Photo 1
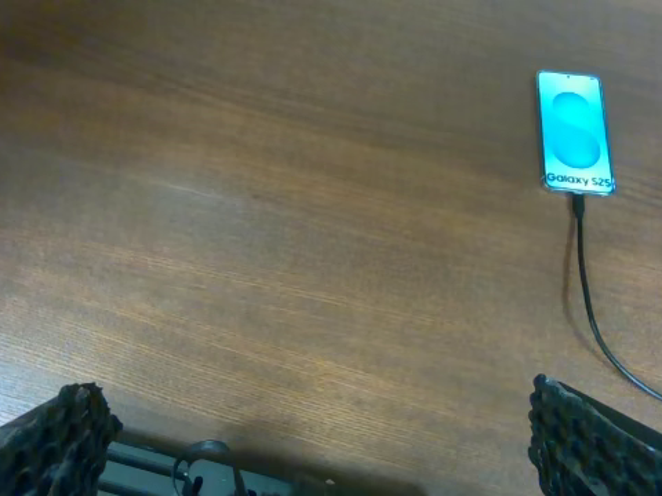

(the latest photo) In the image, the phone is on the right.
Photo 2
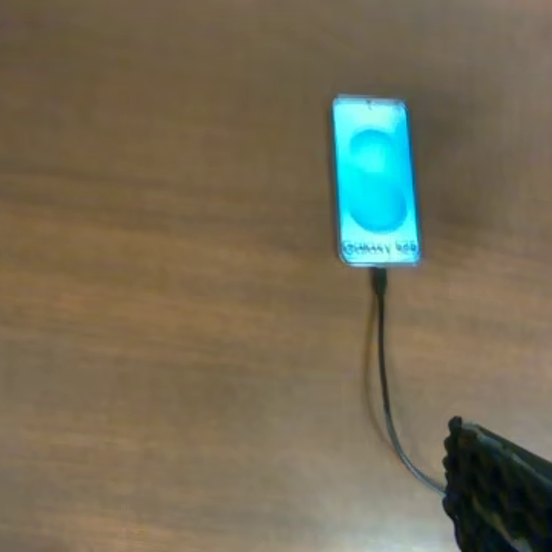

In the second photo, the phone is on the right.
